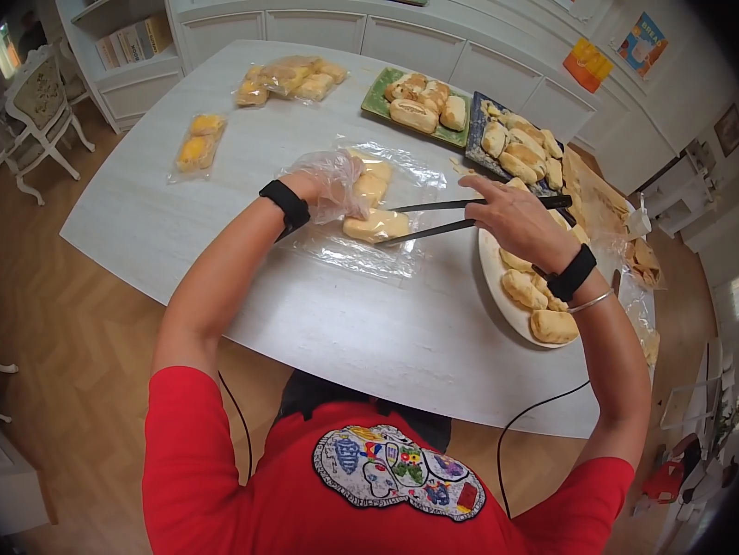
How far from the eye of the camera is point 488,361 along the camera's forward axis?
0.410 m

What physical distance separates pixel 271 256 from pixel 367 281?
0.144 meters

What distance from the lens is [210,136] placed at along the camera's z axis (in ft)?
1.381

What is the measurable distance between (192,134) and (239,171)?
15.2 cm

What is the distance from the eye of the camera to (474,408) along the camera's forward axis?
0.376 m

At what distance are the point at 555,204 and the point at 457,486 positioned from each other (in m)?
0.331

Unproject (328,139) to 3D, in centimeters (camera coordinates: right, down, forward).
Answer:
(-7.4, -25.7, 47.9)

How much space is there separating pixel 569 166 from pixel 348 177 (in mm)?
671

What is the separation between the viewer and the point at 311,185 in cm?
30.4

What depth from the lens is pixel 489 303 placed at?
0.441 m

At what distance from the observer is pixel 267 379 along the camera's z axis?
97.7 cm

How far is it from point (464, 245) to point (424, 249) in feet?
0.253

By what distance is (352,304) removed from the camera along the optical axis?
1.310 ft

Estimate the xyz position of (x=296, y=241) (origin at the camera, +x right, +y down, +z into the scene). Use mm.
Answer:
(-107, -53, 404)

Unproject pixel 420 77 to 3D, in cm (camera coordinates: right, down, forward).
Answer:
(13.1, -48.2, 55.1)

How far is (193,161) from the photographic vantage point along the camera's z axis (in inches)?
15.71

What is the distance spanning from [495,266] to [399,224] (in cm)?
18.4

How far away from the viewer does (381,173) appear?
1.465 ft
